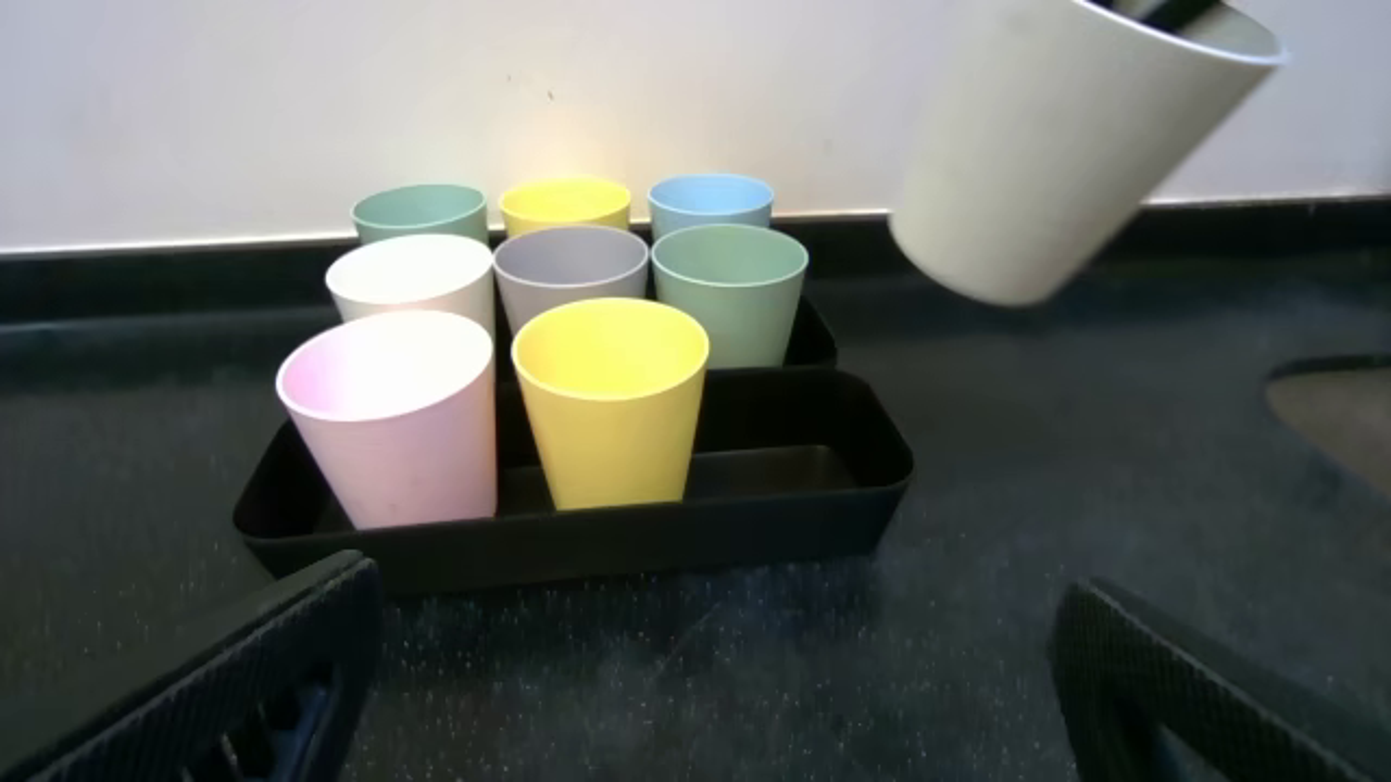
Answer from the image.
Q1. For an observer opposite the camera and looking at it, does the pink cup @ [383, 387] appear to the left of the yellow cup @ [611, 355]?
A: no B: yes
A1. A

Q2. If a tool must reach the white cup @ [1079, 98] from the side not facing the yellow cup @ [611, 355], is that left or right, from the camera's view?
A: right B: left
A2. A

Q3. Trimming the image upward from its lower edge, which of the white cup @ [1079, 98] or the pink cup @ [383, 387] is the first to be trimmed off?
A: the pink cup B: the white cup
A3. A

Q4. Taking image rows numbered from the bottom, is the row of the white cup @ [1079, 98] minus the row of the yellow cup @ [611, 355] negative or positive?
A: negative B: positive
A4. B

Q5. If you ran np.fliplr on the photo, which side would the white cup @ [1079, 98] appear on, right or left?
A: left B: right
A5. A

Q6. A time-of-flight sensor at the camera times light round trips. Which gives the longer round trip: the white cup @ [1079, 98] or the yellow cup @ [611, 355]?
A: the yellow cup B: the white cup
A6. A

